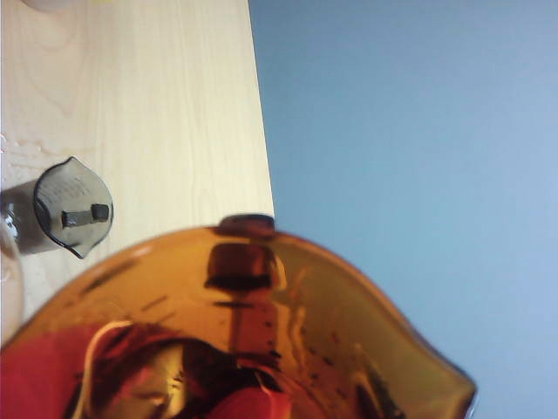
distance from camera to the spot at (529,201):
52 centimeters
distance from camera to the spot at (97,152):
36 centimeters
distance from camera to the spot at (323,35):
68 centimeters
